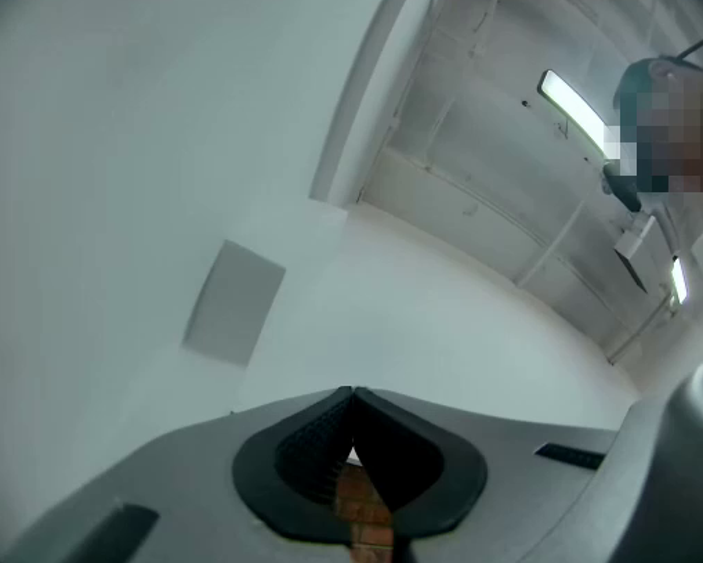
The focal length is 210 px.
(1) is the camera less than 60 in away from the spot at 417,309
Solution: yes
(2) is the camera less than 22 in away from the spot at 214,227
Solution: yes
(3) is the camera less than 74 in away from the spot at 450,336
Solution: yes
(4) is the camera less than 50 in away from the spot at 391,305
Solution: yes
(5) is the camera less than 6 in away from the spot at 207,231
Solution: no
